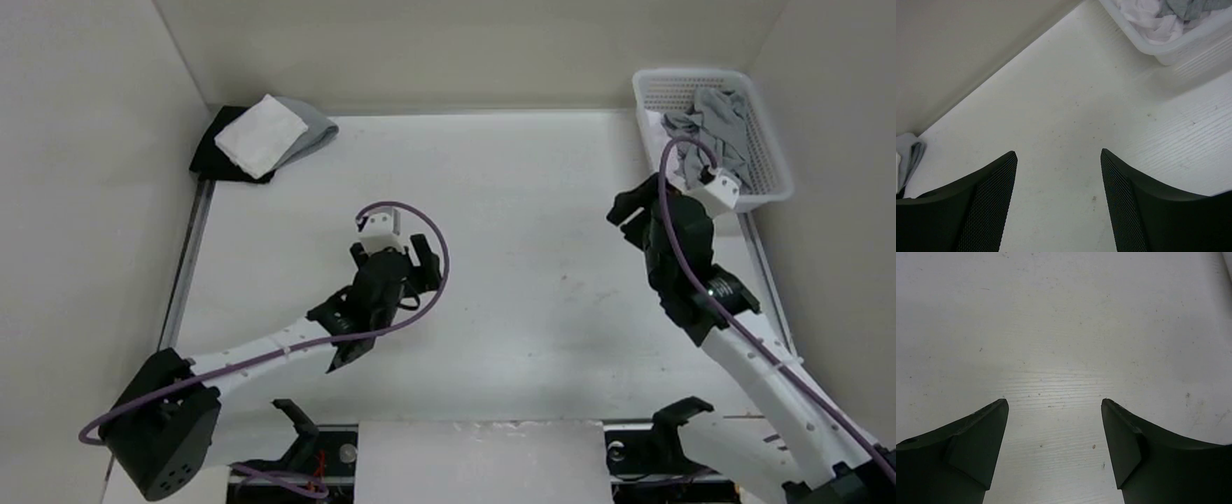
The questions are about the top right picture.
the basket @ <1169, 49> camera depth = 27 cm
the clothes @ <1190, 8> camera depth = 31 cm
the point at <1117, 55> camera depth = 41 cm
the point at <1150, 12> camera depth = 34 cm
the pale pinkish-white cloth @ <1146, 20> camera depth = 34 cm
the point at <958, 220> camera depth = 7 cm
